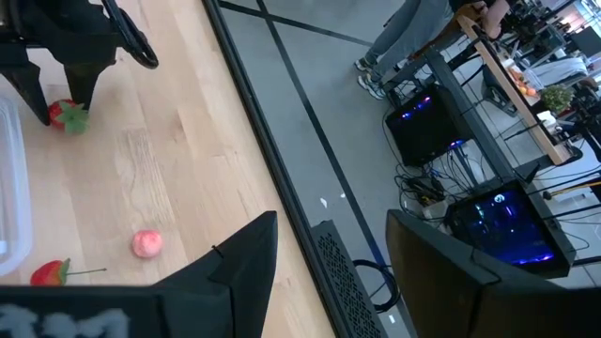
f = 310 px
**If this photo were flipped top to bottom, which half would the strawberry at column 68, row 113 appear in, left or right?
A) right B) left**
B) left

**Would tapping the strawberry at column 68, row 113 from the left move it closer to the middle of the image?
A) yes B) no**
A) yes

